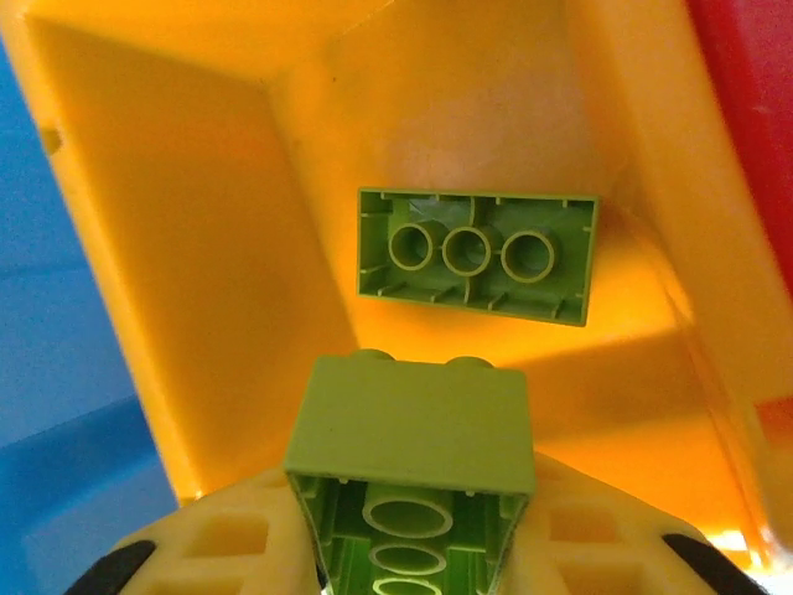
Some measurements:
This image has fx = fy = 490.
Q: If someone looks at this photo as it is, which side, left or right, should they search for the yellow bin located at 211,285? Answer in JSON.
A: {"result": "left"}
Q: To slide the red bin located at 744,112 to the nearest side edge of the photo, which way should it move, right or left? Answer in JSON.
A: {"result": "right"}
